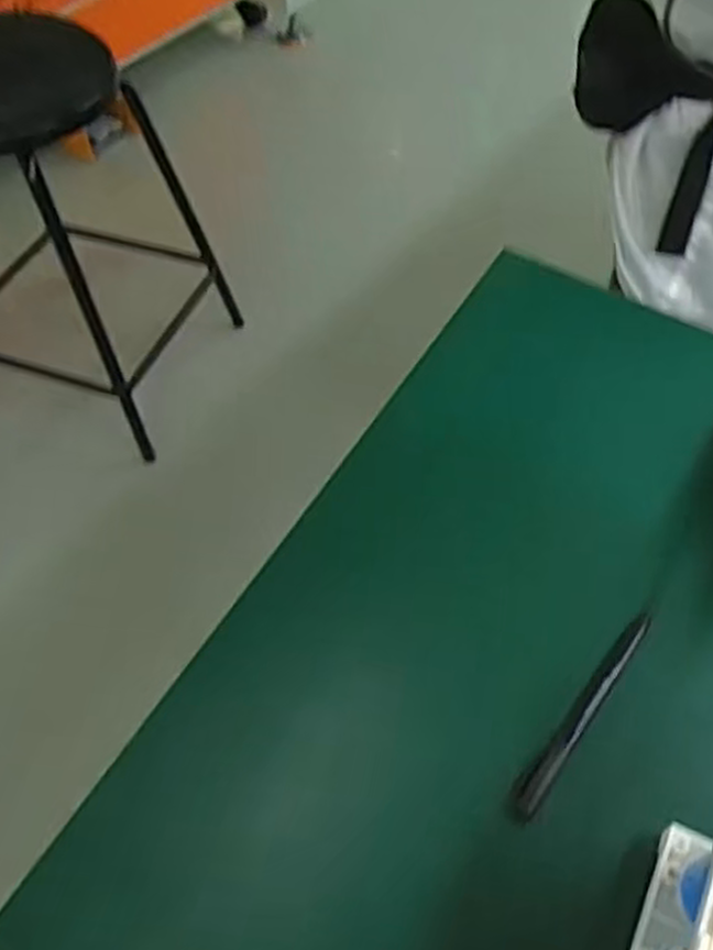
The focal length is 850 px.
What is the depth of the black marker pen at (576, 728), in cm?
50.9
